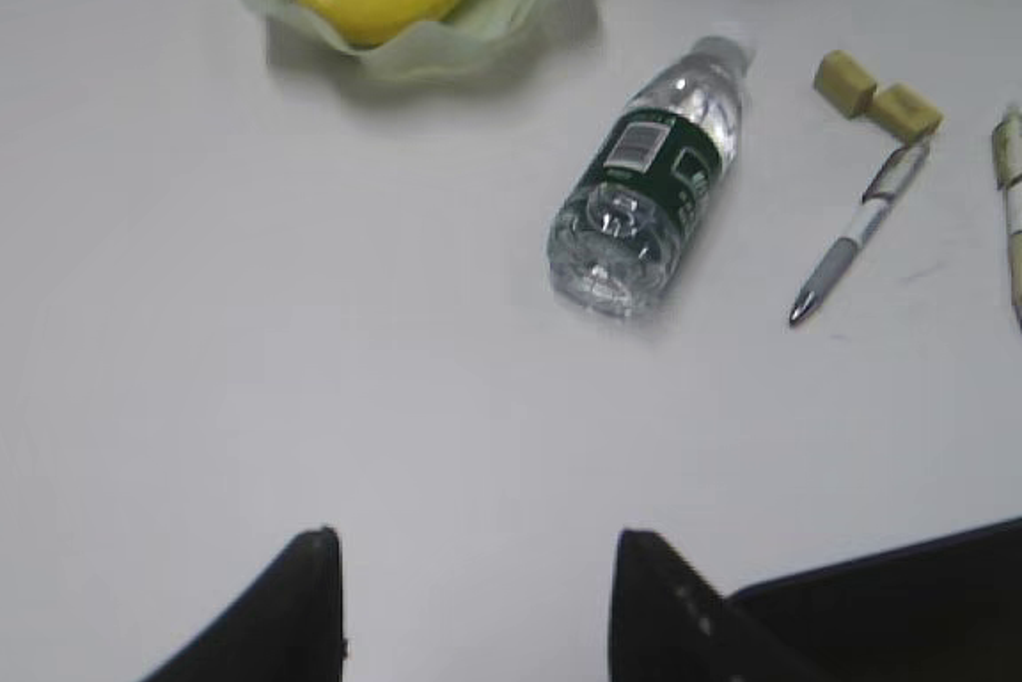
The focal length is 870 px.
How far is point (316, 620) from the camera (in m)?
0.10
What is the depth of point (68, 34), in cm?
53.3
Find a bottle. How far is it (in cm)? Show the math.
Position in the image: (646, 187)
Edge pixels: (602, 145), (711, 200)
Apparent span = √((711 - 602)² + (200 - 145)²) = 122 px
Physical span ≈ 5.7 cm
Depth = focal length × physical span / apparent span = 870 × 5.7 / 122 = 40.6 cm
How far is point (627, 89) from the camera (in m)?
0.49
